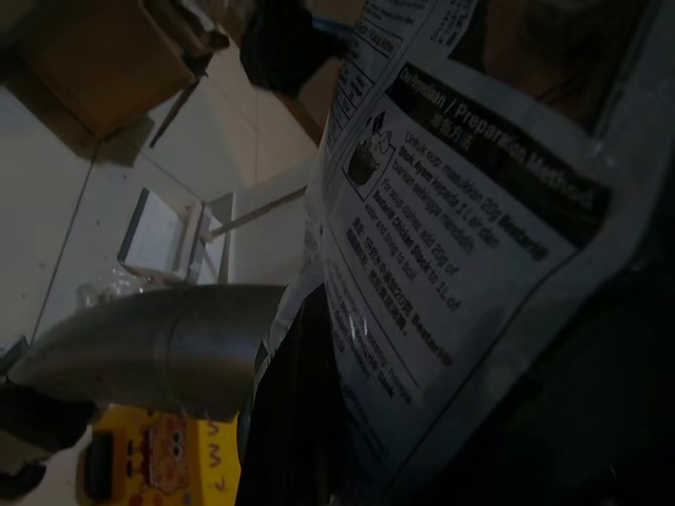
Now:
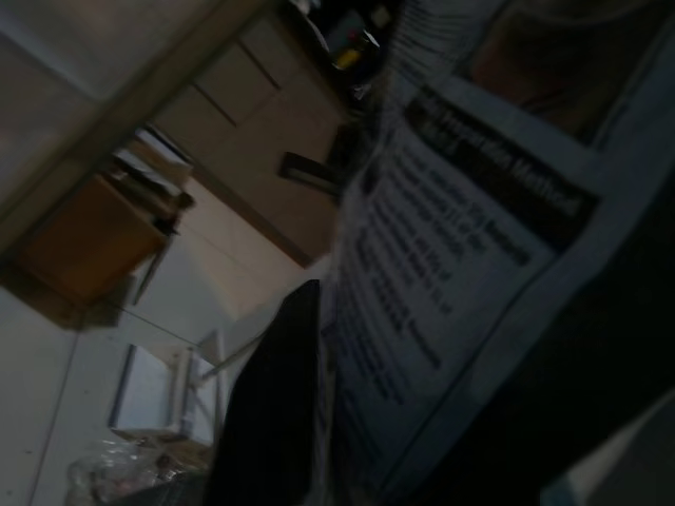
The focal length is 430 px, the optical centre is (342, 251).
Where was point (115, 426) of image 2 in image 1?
[124, 261]
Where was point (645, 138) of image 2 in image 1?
on the gripper
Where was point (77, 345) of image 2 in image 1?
[90, 175]
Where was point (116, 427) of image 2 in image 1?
[125, 262]
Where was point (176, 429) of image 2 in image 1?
[182, 276]
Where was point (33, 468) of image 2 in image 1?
[46, 280]
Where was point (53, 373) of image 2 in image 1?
[67, 197]
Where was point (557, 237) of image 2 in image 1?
on the gripper
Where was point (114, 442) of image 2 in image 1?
[122, 273]
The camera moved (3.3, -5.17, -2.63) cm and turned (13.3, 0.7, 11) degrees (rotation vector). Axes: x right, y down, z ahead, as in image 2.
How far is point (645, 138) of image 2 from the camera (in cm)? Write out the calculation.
Same point in image 1: it moves with the camera, so can't triangulate
Depth by eye ≈ 5.9 cm
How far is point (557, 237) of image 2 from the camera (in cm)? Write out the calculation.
Same point in image 1: it moves with the camera, so can't triangulate
Depth by eye ≈ 6.7 cm
